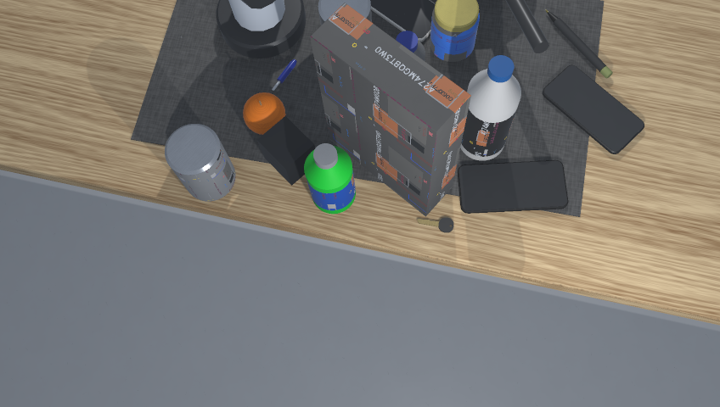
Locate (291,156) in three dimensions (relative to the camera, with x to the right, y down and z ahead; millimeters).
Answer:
(-93, -64, 1008)

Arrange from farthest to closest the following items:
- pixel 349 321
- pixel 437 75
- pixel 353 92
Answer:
1. pixel 349 321
2. pixel 353 92
3. pixel 437 75

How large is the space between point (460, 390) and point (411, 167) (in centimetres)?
104.4

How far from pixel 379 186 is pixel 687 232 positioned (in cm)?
43.0

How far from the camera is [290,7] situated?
1.122m

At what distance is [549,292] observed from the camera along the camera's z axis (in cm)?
188.5

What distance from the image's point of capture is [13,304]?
6.350ft

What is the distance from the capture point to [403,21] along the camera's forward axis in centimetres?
113.6

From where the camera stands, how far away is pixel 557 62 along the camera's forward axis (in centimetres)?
111.1

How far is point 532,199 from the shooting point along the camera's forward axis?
40.59 inches

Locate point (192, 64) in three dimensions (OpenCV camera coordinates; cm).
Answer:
(-25.8, -21.5, 113.7)

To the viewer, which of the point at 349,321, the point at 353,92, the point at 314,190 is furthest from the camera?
the point at 349,321

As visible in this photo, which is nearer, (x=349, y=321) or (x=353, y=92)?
(x=353, y=92)

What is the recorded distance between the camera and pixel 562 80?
1091 millimetres

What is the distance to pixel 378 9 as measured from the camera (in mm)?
1146

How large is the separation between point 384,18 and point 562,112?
0.308 m

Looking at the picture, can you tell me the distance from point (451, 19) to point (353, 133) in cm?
22.0

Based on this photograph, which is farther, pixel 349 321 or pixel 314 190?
pixel 349 321

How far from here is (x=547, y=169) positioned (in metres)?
1.045

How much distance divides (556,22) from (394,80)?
439 millimetres

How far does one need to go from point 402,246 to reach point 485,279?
36.47 inches

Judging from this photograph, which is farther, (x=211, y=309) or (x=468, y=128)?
(x=211, y=309)

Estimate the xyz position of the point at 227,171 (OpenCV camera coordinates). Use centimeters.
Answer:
(-18.3, -4.4, 102.0)
